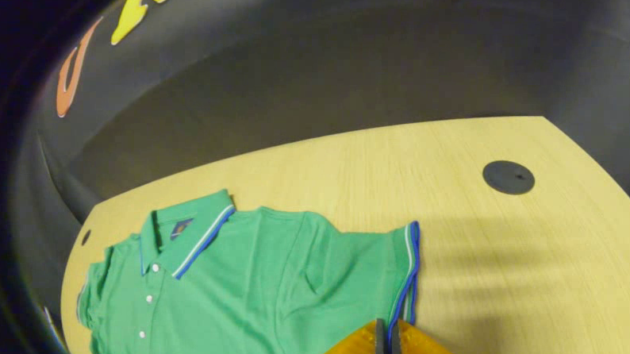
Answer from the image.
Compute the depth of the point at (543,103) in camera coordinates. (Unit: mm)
~228 millimeters
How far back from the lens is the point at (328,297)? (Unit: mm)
~161 millimeters
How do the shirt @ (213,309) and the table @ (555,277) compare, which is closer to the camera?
The table
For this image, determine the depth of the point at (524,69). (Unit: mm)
~202 millimeters
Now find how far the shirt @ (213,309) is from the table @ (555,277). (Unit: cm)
~27.2 centimeters
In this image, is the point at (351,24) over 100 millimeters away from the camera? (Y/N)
Y
